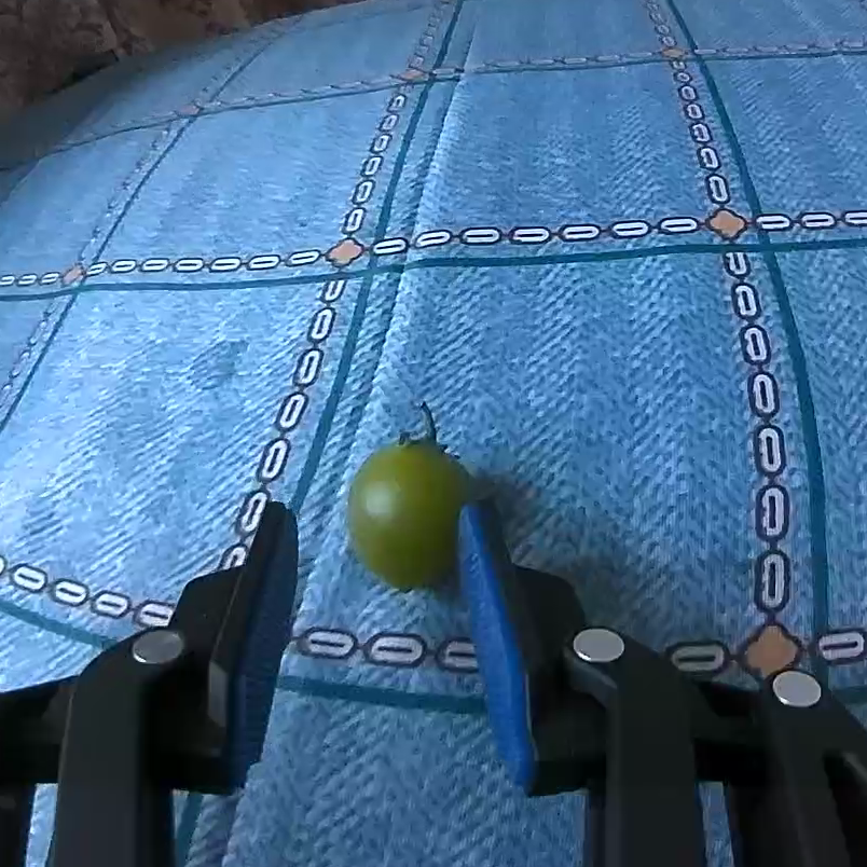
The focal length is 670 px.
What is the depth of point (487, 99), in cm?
26.6
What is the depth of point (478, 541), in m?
0.107
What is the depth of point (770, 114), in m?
0.210
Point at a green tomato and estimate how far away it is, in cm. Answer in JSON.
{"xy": [409, 517], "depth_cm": 13.0}
